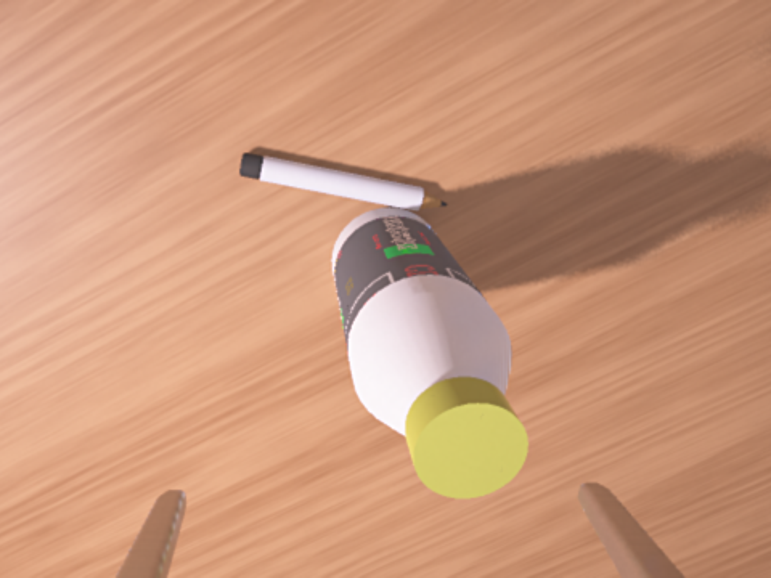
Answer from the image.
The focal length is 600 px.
Q: You're looking through the wrist camera. How would you move to aim straight at the pen?
A: left by 0.1 cm, up by 0.9 cm
Q: In order to align with the spot at pixel column 114, row 188, should the arm translate left or right?
A: left B: right
A: A
Q: How far is it, along the gripper's heading, from the fingertips to the pen?
A: 18.8 cm B: 36.3 cm
A: A
Q: How much do I need to move up or down, in my own frame, to center the gripper on the spot at pixel column 114, row 188?
A: up by 0.6 cm
Q: How far away from the viewer does the bottle sit?
A: 17.1 cm B: 8.4 cm
A: A
Q: Gripper aimed at the bottle, within 1.4 cm?
A: No B: Yes
A: A
Q: How far must the end effector move forward until its tips are level with the spot at pixel column 198, row 297?
A: 19.7 cm B: 12.5 cm C: 8.0 cm D: 5.1 cm
A: A
Q: What's the along-axis gap between the gripper tips and the spot at pixel column 146, row 459?
A: 13.9 cm B: 9.9 cm C: 19.6 cm D: 27.7 cm
A: C
